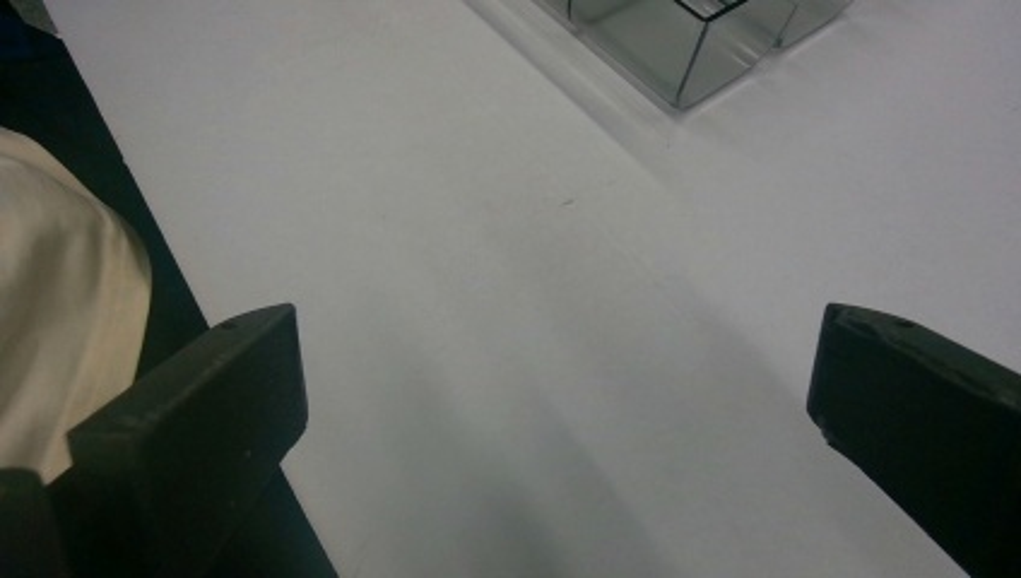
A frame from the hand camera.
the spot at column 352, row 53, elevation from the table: 0.0 centimeters
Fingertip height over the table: 4.6 centimeters
